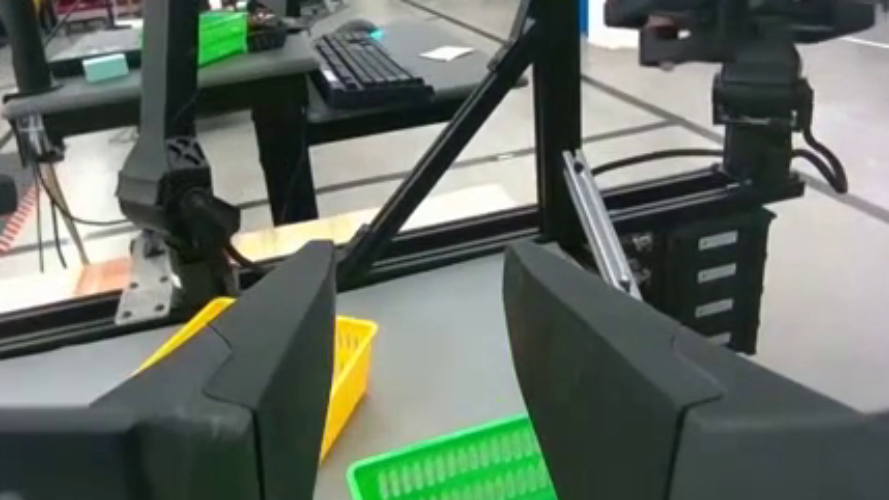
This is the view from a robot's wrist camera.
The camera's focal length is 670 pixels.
Question: In the image from the wrist camera, what shift lines the gripper up on the green basket located at x=471, y=476?
1) 2.2 inches to the right / 10.3 inches down 2) 2.2 inches to the left / 10.3 inches down 3) 2.2 inches to the left / 10.3 inches up 4) 2.2 inches to the right / 10.3 inches up
Answer: 1

Question: Tell me the horizontal and vertical moves to align the end effector with the yellow basket located at x=357, y=330.
1) 0.5 inches to the left / 9.9 inches up 2) 0.5 inches to the left / 9.9 inches down
Answer: 2

Question: Advance the TCP 30 inches along its approach direction: would it remain short of the yellow basket located at x=357, y=330?
1) No 2) Yes
Answer: 1

Question: Forward distance along the tool axis, fingertips to the green basket located at x=471, y=476?
1) 40.1 inches 2) 18.3 inches 3) 8.3 inches
Answer: 3

